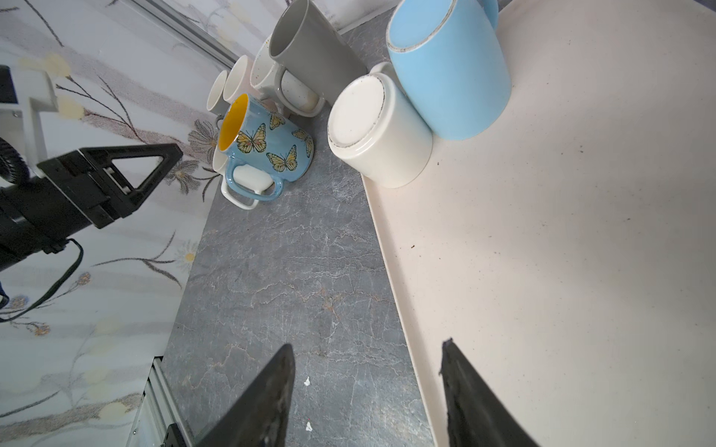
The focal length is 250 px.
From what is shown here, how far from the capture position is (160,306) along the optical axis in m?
0.617

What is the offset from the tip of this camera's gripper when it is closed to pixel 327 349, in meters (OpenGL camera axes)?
(-0.042, -0.093, -0.199)

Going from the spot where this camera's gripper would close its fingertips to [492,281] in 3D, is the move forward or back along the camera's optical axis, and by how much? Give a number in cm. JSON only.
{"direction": "forward", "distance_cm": 10.6}

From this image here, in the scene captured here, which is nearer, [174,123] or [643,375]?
[643,375]

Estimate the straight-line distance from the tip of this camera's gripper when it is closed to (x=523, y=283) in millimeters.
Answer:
150

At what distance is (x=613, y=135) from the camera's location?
17.6 centimetres

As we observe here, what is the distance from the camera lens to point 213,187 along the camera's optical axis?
0.682 metres

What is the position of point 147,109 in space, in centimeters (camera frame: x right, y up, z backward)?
(-49.4, 22.9, -57.4)

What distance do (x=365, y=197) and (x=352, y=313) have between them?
5.13 inches

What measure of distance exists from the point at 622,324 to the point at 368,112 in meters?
0.221

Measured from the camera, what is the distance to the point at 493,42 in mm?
188

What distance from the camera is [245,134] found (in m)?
0.331

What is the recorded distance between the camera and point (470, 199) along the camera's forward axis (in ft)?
0.750

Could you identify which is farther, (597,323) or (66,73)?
(66,73)

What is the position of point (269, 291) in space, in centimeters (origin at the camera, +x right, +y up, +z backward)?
(-14.8, -11.0, -39.8)

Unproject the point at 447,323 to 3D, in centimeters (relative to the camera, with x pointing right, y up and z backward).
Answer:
(7.2, -8.4, -21.5)

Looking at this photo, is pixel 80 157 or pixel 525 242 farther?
pixel 80 157

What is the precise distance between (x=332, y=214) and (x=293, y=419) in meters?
0.237

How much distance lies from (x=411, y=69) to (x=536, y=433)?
0.801 feet

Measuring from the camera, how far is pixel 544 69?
21.6 cm

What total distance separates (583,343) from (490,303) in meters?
0.056

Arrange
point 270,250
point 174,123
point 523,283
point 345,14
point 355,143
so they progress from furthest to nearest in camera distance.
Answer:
1. point 174,123
2. point 345,14
3. point 270,250
4. point 355,143
5. point 523,283

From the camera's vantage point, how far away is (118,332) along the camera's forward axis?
22.29 inches

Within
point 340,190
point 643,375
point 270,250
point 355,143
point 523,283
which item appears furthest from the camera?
point 270,250

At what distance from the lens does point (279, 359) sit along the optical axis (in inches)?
3.35

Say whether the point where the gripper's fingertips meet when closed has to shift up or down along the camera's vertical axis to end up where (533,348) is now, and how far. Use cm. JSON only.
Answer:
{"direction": "down", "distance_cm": 3.4}

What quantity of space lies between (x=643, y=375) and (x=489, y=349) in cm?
8.0
